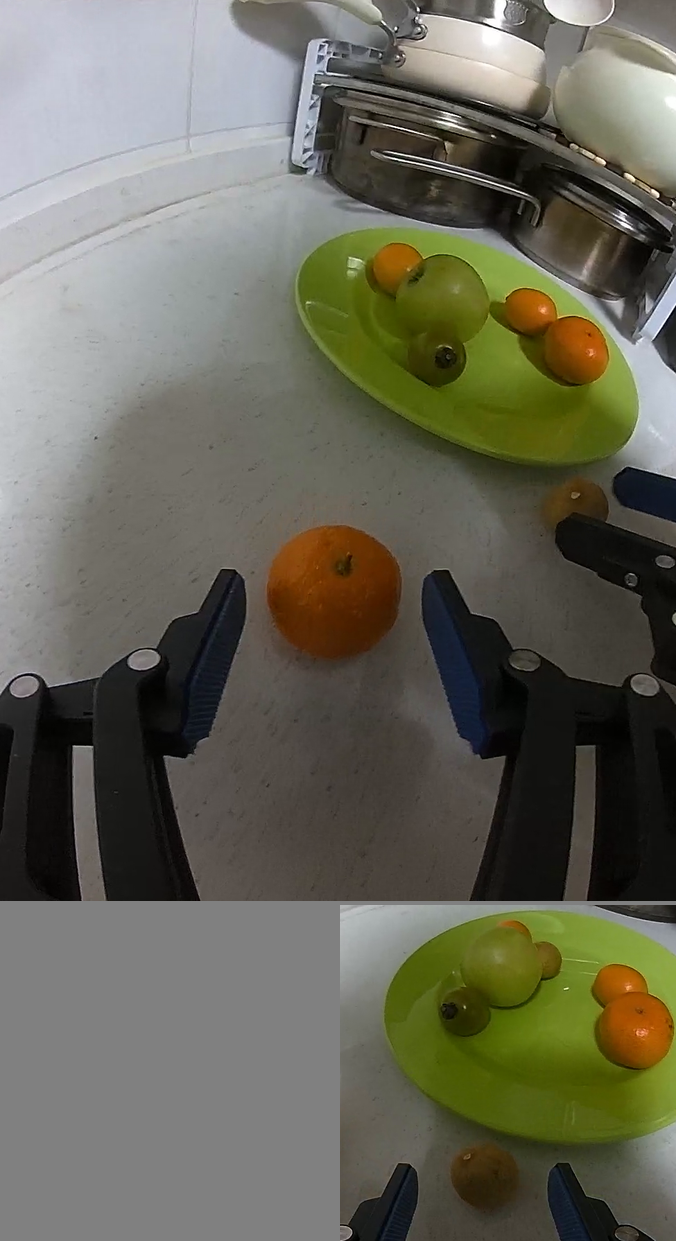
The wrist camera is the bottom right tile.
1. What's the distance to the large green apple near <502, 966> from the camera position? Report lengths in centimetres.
18
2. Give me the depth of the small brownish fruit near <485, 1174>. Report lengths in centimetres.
12
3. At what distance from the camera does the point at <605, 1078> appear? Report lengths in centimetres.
17
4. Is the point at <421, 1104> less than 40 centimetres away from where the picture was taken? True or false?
True
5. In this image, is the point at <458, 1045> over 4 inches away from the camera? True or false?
True
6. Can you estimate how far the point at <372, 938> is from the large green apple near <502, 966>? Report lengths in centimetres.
19
